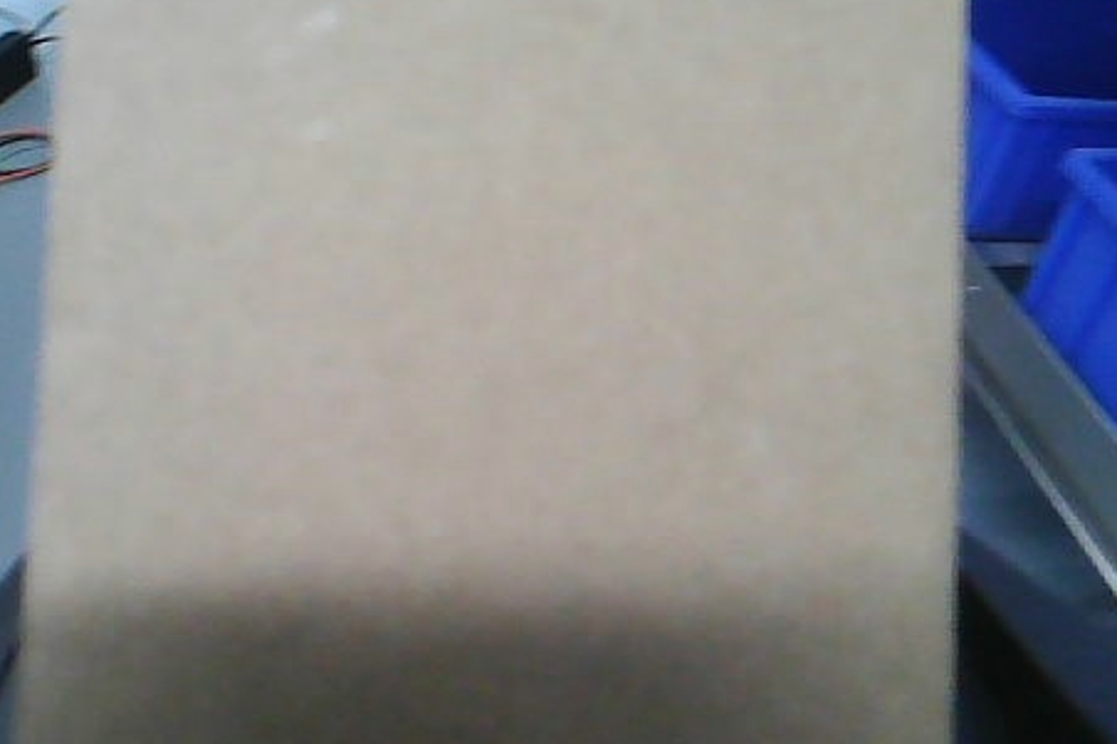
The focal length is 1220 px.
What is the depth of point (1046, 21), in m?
1.35
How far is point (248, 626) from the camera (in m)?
0.07
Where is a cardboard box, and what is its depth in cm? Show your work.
Position in the image: (495, 181)
Edge pixels: (49, 270), (956, 288)
Span in the image = √((956 - 49)² + (288 - 270)²) = 907 px
Physical span ≈ 5.5 cm
Depth = focal length × physical span / span in the image = 1220 × 5.5 / 907 = 7.4 cm
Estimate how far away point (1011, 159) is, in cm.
115.4
